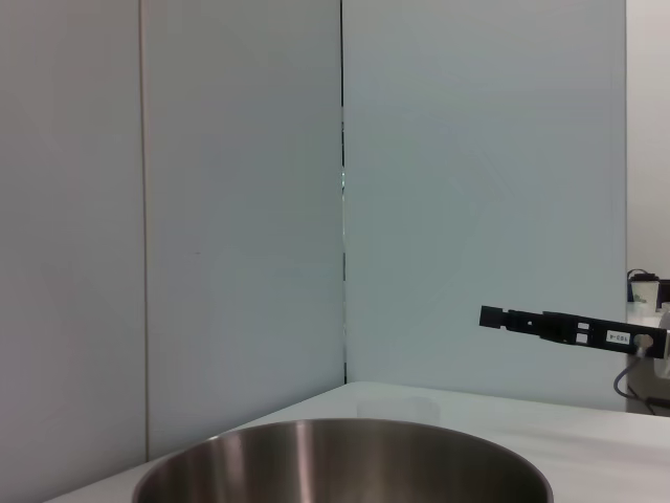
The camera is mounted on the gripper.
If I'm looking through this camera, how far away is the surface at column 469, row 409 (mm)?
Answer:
817 mm.
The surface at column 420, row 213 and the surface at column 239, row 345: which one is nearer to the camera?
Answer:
The surface at column 239, row 345.
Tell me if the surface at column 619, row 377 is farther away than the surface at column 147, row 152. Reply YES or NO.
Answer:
YES.
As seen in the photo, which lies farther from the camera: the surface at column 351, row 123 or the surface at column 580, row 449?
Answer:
The surface at column 351, row 123.
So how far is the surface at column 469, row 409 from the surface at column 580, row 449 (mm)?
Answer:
177 mm.
